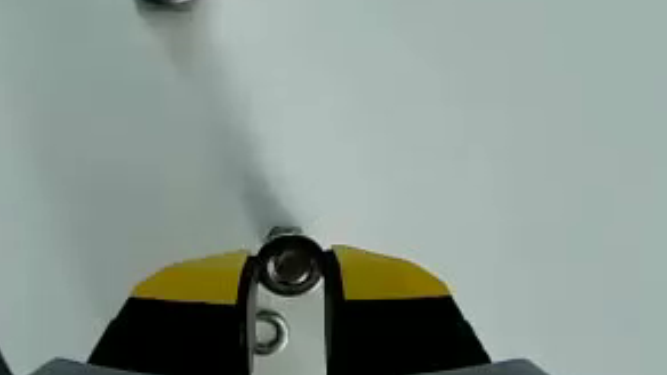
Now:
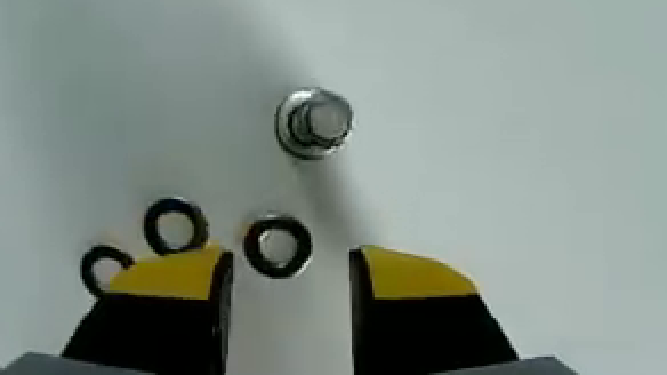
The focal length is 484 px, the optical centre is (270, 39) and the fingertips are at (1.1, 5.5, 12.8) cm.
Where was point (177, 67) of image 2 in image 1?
[193, 199]
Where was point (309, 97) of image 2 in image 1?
[291, 235]
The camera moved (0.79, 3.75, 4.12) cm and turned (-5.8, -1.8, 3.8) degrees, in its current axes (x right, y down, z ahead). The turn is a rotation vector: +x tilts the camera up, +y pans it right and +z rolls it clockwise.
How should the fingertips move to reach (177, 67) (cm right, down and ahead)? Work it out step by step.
Same point in image 1: (193, 199)
Lens distortion: too large to triangulate
Estimated depth ≈ 14.0 cm
Right of the camera = (x − centre x) × depth / focal length = (177 − 270) × 14.0 / 484 = -2.7 cm
Down from the camera = (y − centre y) × depth / focal length = (67 − 39) × 14.0 / 484 = 0.8 cm
From the fingertips = (right, down, depth) − fingertips = (-2.7, 0.8, 14.0) − (1.1, 5.5, 12.8) = (-3.8, -4.7, 1.2) cm
Between the fingers? no
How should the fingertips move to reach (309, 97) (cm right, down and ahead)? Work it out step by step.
Same point in image 1: (291, 235)
Lens distortion: too large to triangulate
Estimated depth ≈ 13.7 cm
Right of the camera = (x − centre x) × depth / focal length = (309 − 270) × 13.7 / 484 = 1.1 cm
Down from the camera = (y − centre y) × depth / focal length = (97 − 39) × 13.7 / 484 = 1.6 cm
From the fingertips = (right, down, depth) − fingertips = (1.1, 1.6, 13.7) − (1.1, 5.5, 12.8) = (0.0, -3.9, 0.9) cm
Between the fingers? no
